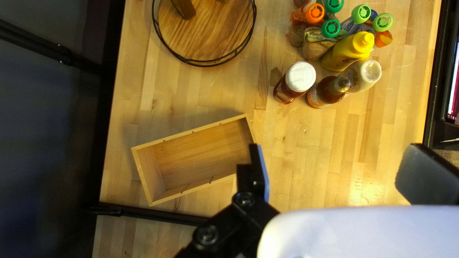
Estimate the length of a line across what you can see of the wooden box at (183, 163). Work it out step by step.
True size ≈ 27.0 cm
Edges: (140, 177), (253, 142)
Size in the image = sqrt((253 - 140)^2 + (177 - 142)^2) = 118 px
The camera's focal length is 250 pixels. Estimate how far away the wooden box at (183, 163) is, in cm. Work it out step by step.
Depth = focal length * true size / size in the image = 250 * 27.0 / 118 = 57.2 cm
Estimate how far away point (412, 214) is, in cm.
7.8
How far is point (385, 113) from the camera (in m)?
0.606
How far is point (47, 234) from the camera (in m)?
0.657
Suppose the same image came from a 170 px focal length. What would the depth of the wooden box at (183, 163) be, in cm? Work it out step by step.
Depth = focal length * true size / size in the image = 170 * 27.0 / 118 = 38.9 cm
